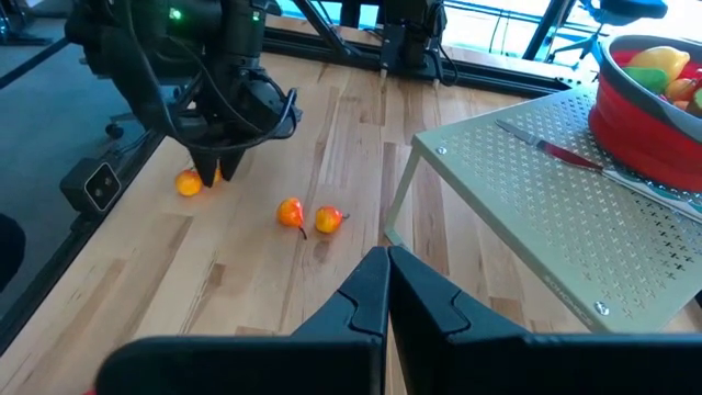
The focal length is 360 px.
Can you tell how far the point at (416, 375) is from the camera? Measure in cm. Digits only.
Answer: 7.4
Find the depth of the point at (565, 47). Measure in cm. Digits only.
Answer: 286.8
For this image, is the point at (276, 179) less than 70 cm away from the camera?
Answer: Yep.
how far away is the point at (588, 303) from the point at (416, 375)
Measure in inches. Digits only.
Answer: 8.7
